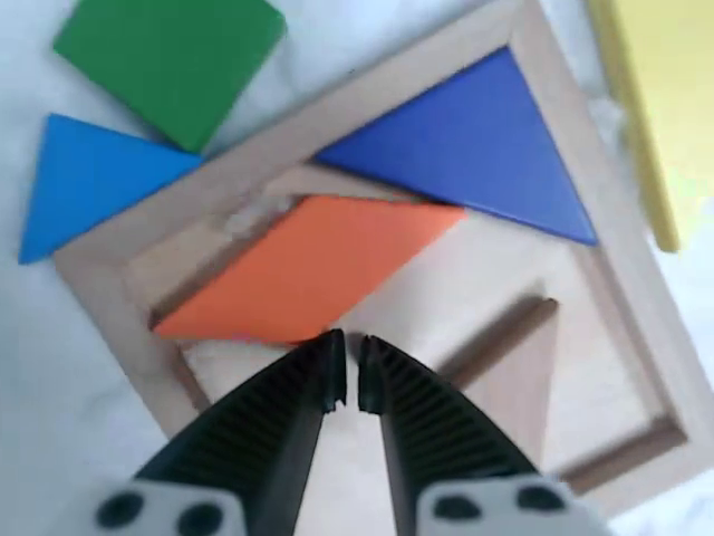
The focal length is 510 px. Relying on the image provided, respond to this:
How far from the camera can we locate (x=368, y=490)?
134 mm

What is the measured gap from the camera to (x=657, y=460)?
0.415 feet

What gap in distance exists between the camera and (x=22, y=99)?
11.5cm

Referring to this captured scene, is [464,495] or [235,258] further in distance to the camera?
[235,258]

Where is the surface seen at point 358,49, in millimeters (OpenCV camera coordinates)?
(2, -48, 117)

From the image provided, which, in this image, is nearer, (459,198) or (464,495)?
(464,495)

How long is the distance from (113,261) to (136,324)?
0.015 meters

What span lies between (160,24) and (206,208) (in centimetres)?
3.9

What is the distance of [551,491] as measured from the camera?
73 millimetres

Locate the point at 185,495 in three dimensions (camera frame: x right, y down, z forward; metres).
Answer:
(-0.023, 0.033, 0.073)

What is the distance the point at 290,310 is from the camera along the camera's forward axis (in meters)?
0.118

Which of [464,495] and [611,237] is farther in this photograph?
[611,237]

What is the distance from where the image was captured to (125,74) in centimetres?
10.7

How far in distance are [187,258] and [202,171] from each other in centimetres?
2.2

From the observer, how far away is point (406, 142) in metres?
0.110

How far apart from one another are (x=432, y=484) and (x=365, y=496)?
0.063 meters

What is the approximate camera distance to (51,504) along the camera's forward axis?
13.4 centimetres

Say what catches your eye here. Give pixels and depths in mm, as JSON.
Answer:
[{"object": "square wooden tray", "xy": [625, 239], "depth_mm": 117}, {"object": "dark blue triangle", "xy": [474, 146], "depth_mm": 111}, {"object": "orange parallelogram", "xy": [307, 269], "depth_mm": 116}]
